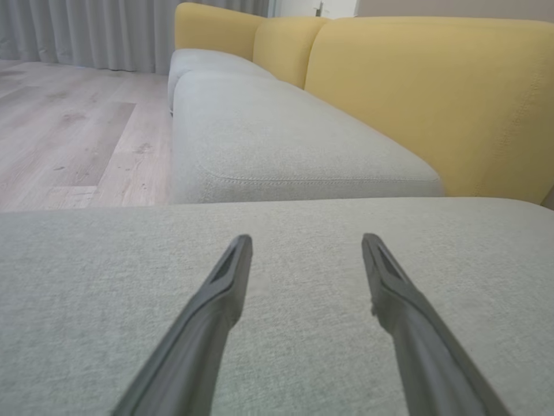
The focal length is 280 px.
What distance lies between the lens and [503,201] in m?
0.451

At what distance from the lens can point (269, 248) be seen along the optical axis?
9.04 inches

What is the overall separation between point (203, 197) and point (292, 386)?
14.01 inches

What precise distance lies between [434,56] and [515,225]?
0.542 metres

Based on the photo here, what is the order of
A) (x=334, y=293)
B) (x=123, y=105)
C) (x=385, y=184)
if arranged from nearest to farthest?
(x=334, y=293), (x=385, y=184), (x=123, y=105)

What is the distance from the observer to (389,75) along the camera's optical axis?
84.5cm

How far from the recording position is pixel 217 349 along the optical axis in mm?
70

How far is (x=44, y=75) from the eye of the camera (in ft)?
7.596

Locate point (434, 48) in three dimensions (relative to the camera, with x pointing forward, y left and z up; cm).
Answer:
(69.1, -40.3, 41.1)

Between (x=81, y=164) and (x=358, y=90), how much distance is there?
3.511 feet

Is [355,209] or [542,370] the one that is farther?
[355,209]

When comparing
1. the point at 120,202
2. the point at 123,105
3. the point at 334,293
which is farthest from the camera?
the point at 123,105

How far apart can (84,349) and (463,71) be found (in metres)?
0.796

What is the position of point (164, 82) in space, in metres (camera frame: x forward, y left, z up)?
(2.764, 1.046, 1.172)

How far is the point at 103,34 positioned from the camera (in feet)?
9.170

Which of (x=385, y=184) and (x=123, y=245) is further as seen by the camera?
(x=385, y=184)

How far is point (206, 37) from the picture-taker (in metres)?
2.336

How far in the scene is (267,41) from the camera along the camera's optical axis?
202.9 cm

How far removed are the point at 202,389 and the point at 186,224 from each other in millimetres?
207

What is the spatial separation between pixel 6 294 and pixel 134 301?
0.072 meters

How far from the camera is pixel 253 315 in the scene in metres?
0.166

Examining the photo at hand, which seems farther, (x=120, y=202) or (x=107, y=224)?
(x=120, y=202)

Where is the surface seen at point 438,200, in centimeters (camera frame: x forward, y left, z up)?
(40.6, -24.5, 1.2)
